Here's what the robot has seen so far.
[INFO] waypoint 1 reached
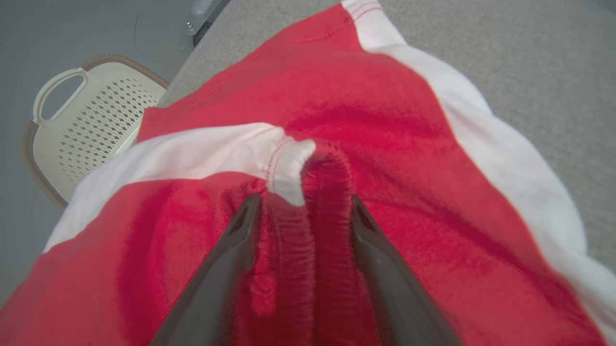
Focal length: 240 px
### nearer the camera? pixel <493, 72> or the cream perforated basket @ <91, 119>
Pixel <493, 72> is closest.

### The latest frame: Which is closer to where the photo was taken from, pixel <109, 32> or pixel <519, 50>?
Should be pixel <519, 50>.

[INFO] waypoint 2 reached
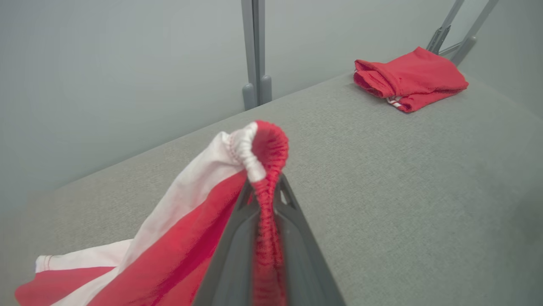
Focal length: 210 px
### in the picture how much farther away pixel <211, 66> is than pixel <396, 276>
32.1 centimeters more distance.

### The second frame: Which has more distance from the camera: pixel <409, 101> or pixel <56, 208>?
I'd go with pixel <409, 101>.

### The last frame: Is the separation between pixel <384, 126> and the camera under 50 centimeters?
Yes

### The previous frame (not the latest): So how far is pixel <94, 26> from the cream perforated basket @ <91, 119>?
My estimate is 40.3 centimeters.

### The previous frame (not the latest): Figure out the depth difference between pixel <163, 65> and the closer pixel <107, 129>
That's about 10.8 centimeters.

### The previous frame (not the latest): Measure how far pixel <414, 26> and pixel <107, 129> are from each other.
Roughly 58.4 centimeters.

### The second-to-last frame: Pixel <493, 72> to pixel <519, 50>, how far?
About 2.8 centimeters.

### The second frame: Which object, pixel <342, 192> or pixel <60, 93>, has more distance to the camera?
Pixel <60, 93> lies farther out.

